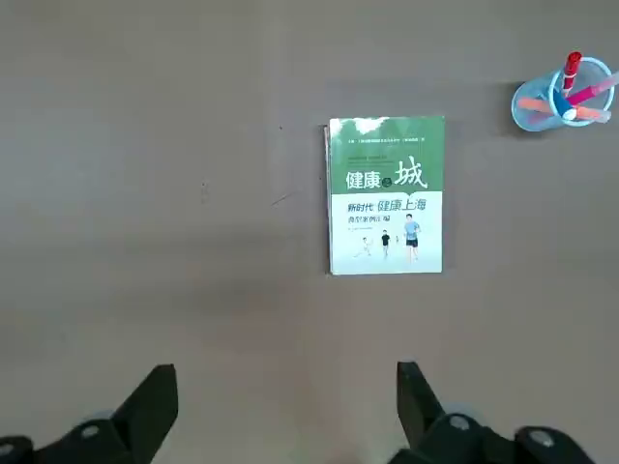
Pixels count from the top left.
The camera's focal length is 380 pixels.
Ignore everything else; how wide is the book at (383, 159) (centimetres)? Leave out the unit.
17.7
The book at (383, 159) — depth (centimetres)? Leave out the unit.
56.7
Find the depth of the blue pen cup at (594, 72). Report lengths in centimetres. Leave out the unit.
52.5
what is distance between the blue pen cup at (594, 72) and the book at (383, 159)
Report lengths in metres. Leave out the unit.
0.315
